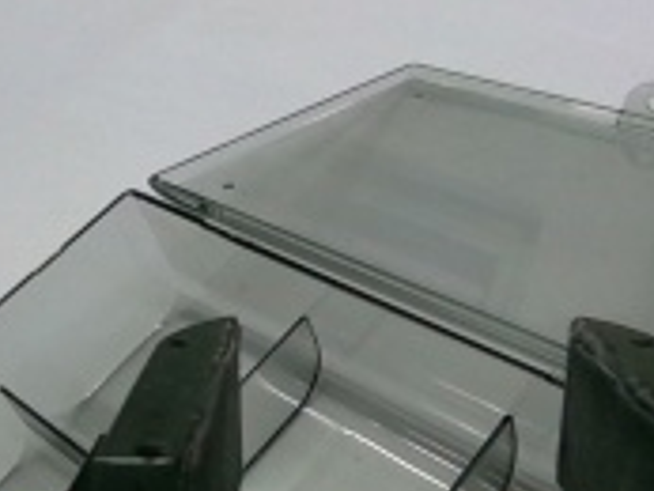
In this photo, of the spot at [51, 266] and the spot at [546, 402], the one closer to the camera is the spot at [546, 402].
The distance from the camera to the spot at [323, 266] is 18.7 centimetres.
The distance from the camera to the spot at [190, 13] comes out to 39.6 centimetres.
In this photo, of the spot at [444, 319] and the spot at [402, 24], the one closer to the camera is the spot at [444, 319].
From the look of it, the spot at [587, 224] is 23.4 centimetres from the camera.
